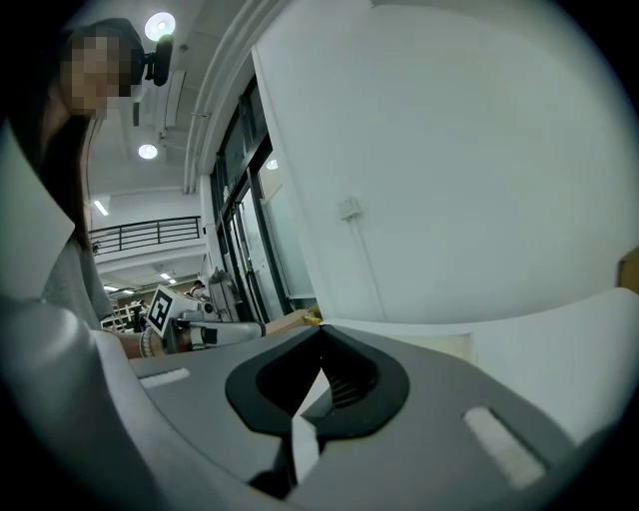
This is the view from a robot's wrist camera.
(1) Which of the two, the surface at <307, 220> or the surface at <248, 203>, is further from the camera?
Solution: The surface at <248, 203>.
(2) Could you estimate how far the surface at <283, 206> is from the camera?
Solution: ~1.54 m.
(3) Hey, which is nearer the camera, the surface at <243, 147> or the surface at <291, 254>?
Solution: The surface at <291, 254>.
